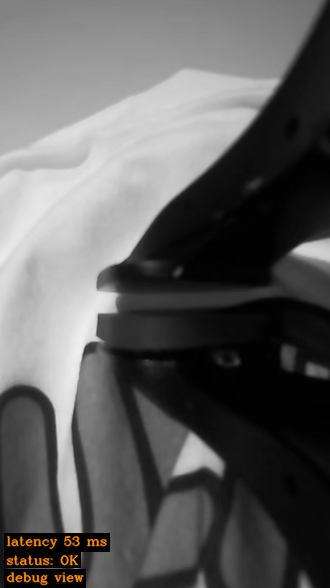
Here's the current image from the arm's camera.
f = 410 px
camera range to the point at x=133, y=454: 11.0 cm.
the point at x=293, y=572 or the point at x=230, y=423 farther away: The point at x=293, y=572.
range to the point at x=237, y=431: 6.8 cm.
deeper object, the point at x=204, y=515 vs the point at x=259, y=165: The point at x=204, y=515.
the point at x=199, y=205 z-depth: 7.7 cm.
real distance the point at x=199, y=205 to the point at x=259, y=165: 1.6 cm.
